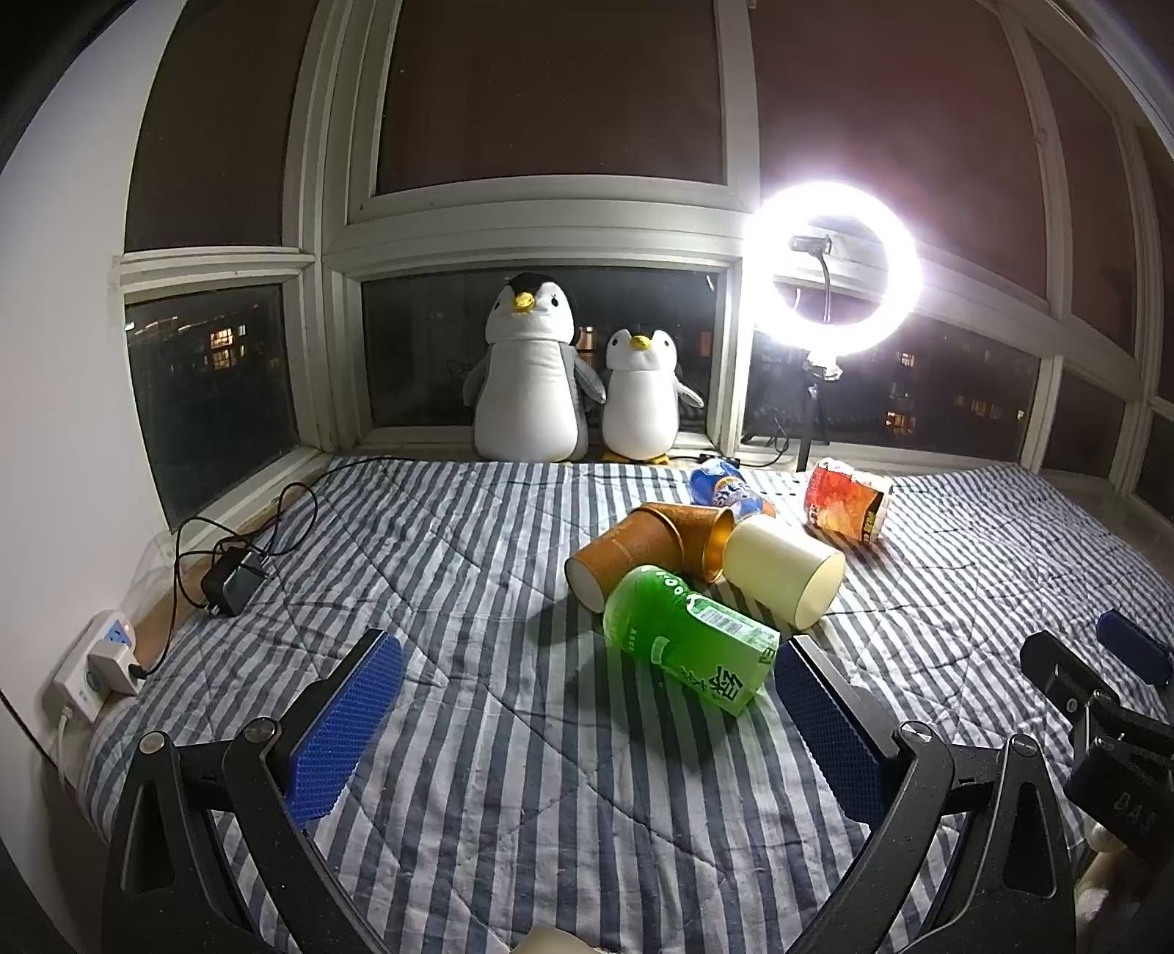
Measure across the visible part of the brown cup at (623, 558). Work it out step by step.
True size ≈ 10.3 cm
Endpoints: (569, 586), (676, 531)
Size in the image = √((676 − 569)² + (586 − 531)²) = 120 px
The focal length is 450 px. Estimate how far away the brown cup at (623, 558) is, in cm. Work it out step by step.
Depth = focal length × true size / size in the image = 450 × 10.3 / 120 = 38.6 cm
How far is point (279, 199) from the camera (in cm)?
50.6
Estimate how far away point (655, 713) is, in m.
0.278
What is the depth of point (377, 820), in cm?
18.9
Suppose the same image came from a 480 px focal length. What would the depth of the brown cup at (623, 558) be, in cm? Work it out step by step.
Depth = focal length × true size / size in the image = 480 × 10.3 / 120 = 41.2 cm
